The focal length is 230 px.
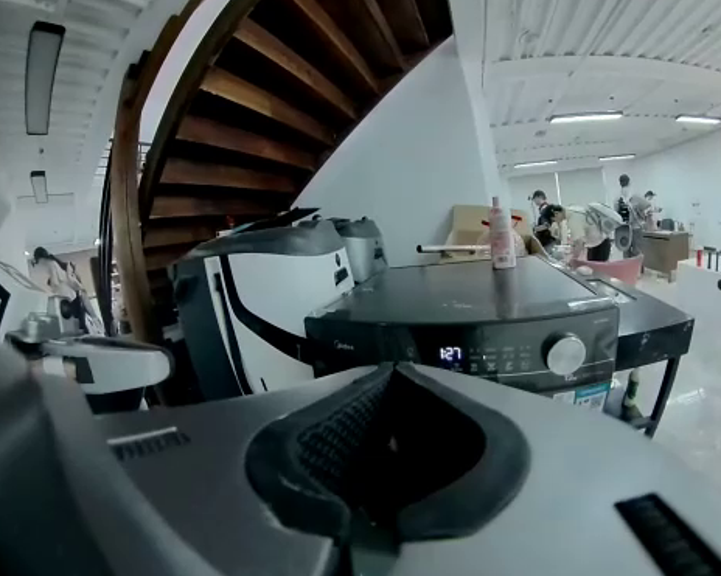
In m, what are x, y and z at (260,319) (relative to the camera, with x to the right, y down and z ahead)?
(-0.320, 0.104, 0.743)

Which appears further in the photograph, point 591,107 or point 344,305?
point 591,107

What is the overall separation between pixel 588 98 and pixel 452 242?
3.57 meters

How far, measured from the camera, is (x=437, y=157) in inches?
61.14

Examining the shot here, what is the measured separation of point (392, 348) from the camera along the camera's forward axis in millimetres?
413

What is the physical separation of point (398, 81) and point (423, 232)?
1.26m

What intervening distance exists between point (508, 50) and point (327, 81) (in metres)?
1.96

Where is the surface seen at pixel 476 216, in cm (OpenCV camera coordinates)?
(82.0, -49.5, 148.4)

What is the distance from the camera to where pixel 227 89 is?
2.801ft

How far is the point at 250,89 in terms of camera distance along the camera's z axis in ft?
3.16

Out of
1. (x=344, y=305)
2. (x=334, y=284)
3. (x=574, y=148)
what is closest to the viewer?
(x=344, y=305)

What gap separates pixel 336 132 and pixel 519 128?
357.8 cm

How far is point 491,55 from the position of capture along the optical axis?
1.31 m

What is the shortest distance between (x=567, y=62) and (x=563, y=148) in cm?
270.7

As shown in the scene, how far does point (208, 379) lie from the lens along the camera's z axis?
2.906 ft

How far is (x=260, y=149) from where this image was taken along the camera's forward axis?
134.4 centimetres

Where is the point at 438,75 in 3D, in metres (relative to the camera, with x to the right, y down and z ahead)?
(0.580, -1.663, 1.321)

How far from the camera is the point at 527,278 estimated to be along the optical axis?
1.580ft

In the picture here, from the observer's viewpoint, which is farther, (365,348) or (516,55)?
(516,55)

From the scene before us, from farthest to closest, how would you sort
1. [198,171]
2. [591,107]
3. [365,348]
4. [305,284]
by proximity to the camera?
[591,107] > [198,171] > [305,284] > [365,348]

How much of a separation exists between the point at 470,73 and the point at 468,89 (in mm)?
355

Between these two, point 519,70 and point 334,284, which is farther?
point 519,70

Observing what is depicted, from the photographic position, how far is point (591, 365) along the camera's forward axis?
0.27 meters
